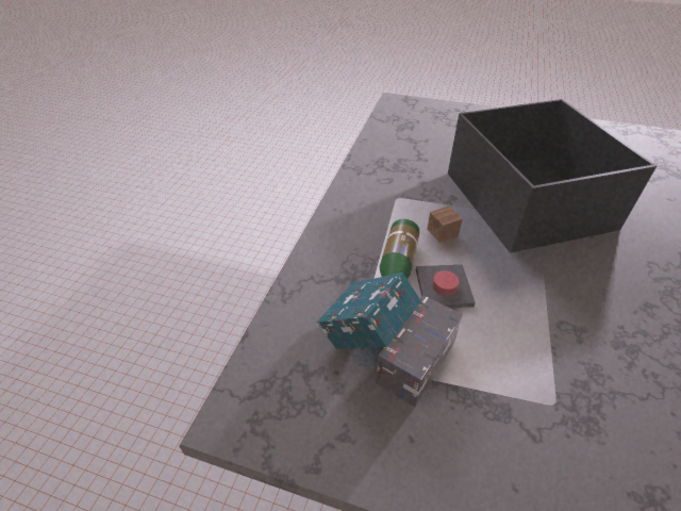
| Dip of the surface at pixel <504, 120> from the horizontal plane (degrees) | 90 |
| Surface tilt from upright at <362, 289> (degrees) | 48 |
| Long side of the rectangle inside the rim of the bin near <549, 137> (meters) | 0.24 |
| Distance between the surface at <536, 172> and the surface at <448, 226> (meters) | 0.31 |
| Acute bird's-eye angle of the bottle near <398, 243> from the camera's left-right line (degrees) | 74 |
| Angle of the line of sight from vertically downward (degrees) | 46 |
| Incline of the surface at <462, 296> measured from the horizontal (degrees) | 1 |
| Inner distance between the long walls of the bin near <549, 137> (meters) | 0.22 |
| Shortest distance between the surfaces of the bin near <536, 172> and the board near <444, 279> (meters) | 0.10 |
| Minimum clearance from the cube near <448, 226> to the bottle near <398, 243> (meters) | 0.04 |
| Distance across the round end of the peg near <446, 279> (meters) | 0.04 |
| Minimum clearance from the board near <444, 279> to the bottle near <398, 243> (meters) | 0.01 |
